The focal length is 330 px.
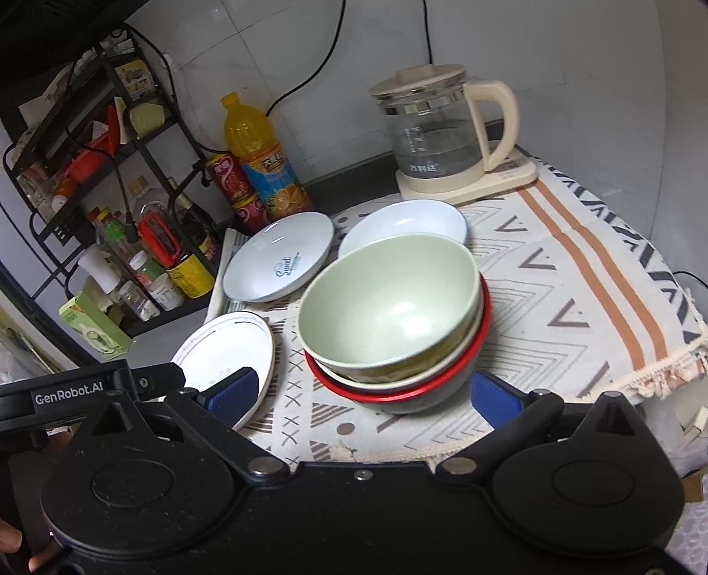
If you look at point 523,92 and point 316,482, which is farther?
point 523,92

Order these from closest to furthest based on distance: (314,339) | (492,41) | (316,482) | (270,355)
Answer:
(316,482) → (314,339) → (270,355) → (492,41)

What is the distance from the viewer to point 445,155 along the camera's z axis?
439 millimetres

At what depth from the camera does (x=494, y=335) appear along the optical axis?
321 mm

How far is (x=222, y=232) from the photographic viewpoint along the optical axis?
62.1 centimetres

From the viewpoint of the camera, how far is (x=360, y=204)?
1.945 ft

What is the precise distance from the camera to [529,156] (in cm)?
53.2

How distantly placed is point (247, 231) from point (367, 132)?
1.023ft

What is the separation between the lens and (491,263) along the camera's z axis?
38.4cm

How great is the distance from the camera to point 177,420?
0.071 meters

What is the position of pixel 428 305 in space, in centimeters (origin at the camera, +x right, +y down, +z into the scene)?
(6.5, 1.3, 32.5)

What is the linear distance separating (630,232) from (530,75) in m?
0.411

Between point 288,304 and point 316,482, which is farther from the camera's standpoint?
point 288,304

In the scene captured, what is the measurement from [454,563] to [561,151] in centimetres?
83.8

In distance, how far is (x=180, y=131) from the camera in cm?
52.7

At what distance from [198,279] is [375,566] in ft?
1.886

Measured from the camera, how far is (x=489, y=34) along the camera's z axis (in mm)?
452

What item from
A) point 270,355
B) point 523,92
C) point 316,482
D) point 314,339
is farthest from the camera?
point 523,92

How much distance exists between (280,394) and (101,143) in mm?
487

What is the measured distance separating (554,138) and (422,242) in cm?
57.7

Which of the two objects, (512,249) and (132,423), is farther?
(512,249)

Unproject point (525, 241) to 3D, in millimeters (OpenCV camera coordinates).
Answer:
(210, -66, 389)

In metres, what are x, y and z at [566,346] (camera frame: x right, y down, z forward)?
(0.201, 0.054, 0.279)
